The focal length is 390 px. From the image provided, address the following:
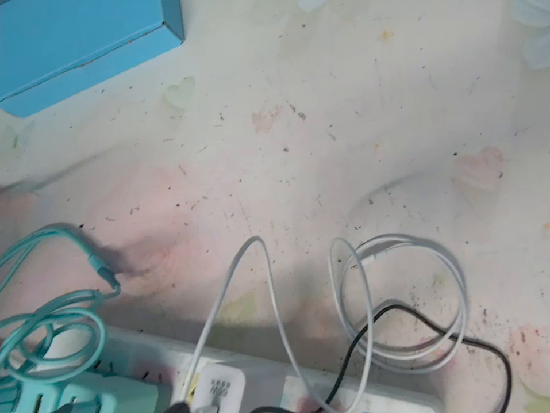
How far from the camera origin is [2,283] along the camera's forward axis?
0.439 metres

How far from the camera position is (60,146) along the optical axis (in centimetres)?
46.8

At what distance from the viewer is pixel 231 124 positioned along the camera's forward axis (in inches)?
15.03

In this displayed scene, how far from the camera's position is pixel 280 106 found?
36.4cm

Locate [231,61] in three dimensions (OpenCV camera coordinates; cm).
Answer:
(-3.8, -13.4, 40.5)

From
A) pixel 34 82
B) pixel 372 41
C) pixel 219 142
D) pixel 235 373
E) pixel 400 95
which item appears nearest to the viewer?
pixel 235 373

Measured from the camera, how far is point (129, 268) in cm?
38.3

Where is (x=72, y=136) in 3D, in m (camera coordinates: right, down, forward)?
(-0.197, -0.068, 0.466)

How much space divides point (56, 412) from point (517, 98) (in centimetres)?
35.6

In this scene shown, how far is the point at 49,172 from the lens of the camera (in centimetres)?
46.3

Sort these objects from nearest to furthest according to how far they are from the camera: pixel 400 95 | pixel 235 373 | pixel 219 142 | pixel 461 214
pixel 235 373 → pixel 461 214 → pixel 400 95 → pixel 219 142

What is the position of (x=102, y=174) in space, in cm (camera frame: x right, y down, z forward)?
(-15.8, -3.0, 43.1)

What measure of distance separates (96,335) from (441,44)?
33.2cm

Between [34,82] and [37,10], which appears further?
[37,10]

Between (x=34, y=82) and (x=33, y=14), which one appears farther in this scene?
(x=33, y=14)

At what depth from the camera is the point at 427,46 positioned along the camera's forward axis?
0.315 m

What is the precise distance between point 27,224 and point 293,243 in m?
0.280

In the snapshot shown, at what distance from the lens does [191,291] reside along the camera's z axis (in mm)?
349

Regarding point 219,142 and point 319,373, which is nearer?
point 319,373

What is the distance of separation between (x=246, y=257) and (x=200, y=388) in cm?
12.3

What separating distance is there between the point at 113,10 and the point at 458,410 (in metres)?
0.470

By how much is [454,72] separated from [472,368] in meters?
0.217

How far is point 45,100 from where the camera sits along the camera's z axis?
48.7cm
